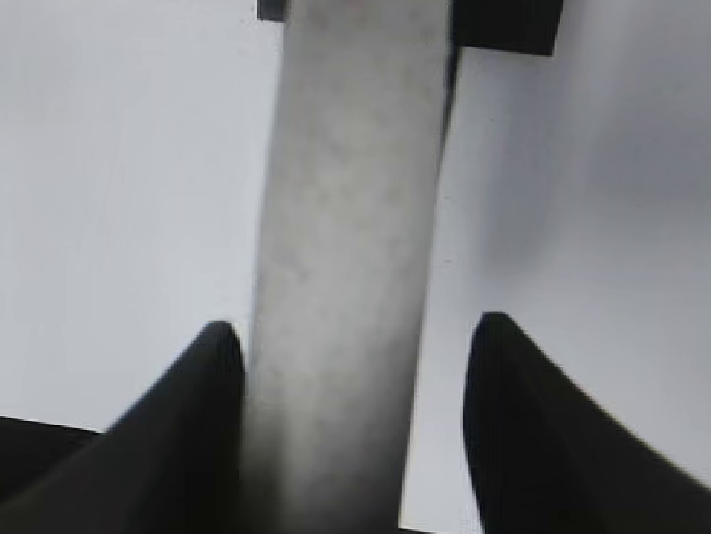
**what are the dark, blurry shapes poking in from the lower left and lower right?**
the gripper's fingers

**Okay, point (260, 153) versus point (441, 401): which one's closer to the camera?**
point (260, 153)

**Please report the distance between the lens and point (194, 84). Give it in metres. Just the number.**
0.210

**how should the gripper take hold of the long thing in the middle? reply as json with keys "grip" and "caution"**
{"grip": "close the fingers on its two long sides", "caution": "squeeze gently at first, since it's not clear what it's made of"}

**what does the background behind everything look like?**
a plain, whitish flat surface

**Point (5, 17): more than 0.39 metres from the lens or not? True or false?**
false

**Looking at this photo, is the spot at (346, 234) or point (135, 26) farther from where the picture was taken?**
point (135, 26)

